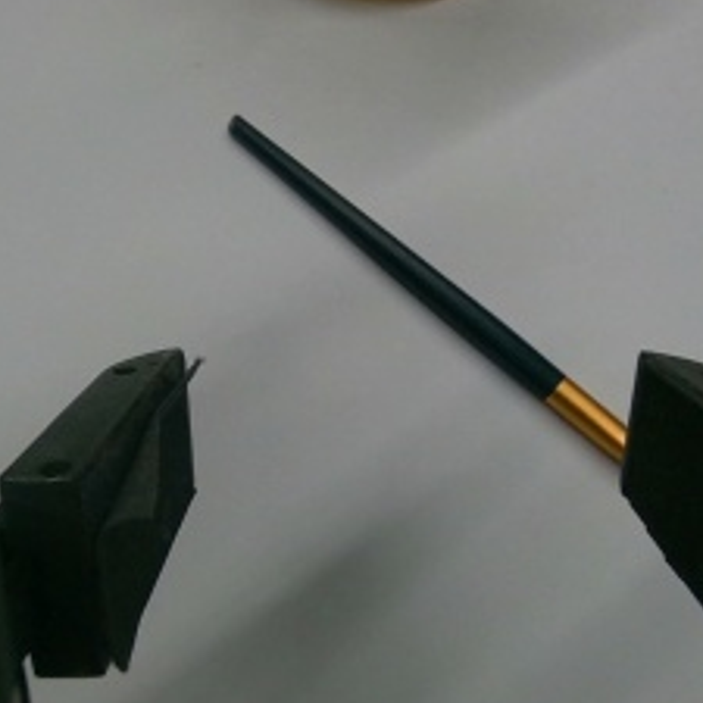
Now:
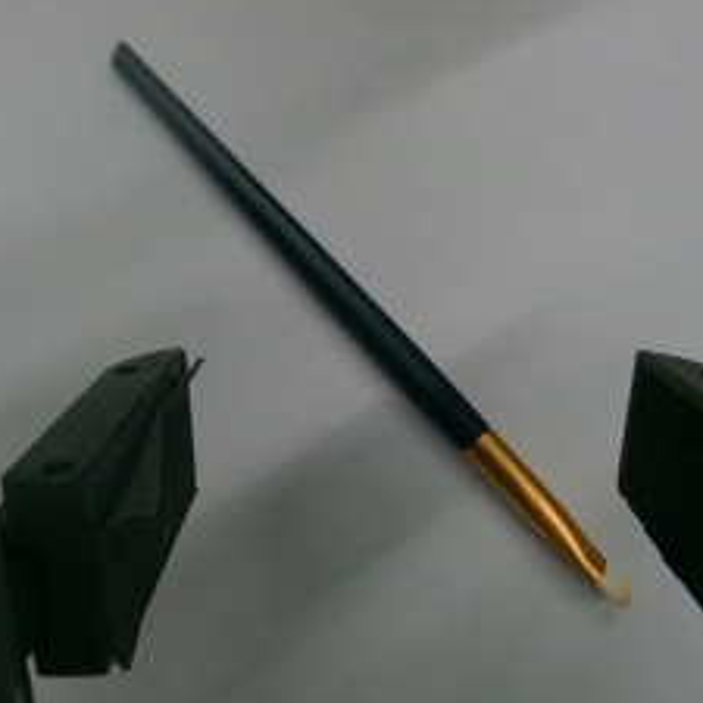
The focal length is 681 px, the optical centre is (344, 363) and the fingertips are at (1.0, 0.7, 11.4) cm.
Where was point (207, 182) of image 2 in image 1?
[313, 214]
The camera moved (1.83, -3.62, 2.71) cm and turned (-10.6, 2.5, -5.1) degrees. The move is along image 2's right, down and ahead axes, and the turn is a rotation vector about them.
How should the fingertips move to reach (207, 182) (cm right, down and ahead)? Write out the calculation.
Match in image 1: (313, 214)
Lens distortion: small
Corrected for the turn = (313, 214) rotated by (10.6, -2.5, 5.1) degrees = (300, 71)
Disparity in y = 71 − 182 = -111 px
Pixels from centre = 71 − 363 = -292 px
Depth = (focal length × move down − pixels from centre × move ahead) / disparity = (681 × (-3.62) − (-292) × 2.71) / (-111) = (-2465.22 − (-791.32)) / (-111) = -1673.9 / (-111) = 15.1 cm
Right of the camera = (x − centre x) × depth / focal length = (207 − 344) × 15.1 / 681 = -3.0 cm
Down from the camera = (y − centre y) × depth / focal length = (182 − 363) × 15.1 / 681 = -4.0 cm
Offset = (right, down, depth) − fingertips = (-3.0, -4.0, 15.1) − (1.0, 0.7, 11.4) = (-4.0, -4.7, 3.7) cm
Is that point where the fingertips would close? no
